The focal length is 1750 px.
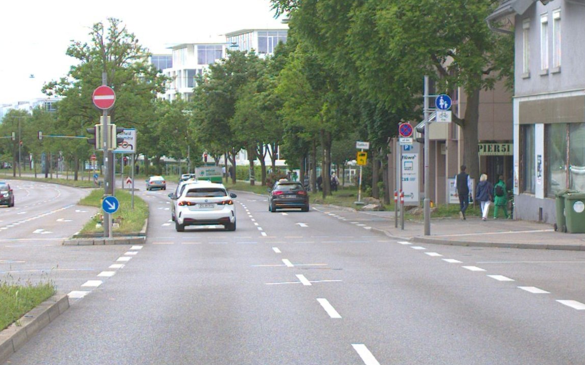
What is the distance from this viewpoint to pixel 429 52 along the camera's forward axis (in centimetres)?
5989

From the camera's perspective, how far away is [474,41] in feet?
208

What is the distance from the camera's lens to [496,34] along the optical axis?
61333 mm

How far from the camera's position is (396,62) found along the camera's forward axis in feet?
199

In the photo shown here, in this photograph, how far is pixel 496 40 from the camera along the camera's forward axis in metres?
61.7

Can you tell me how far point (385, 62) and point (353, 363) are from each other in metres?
46.1

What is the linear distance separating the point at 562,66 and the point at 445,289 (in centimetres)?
2685

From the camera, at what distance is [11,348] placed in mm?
13899

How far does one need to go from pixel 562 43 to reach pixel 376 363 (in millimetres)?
36945

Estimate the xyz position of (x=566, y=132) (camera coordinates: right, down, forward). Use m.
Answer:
(7.82, -1.41, 50.16)

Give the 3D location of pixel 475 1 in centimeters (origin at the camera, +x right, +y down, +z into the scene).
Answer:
(605, -593, 5803)

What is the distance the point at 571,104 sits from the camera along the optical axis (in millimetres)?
48315

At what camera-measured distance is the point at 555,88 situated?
167 ft

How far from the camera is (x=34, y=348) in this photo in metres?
15.1

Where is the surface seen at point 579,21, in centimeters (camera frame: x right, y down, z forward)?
(772, -433, 4746)

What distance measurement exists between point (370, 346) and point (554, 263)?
16.8m
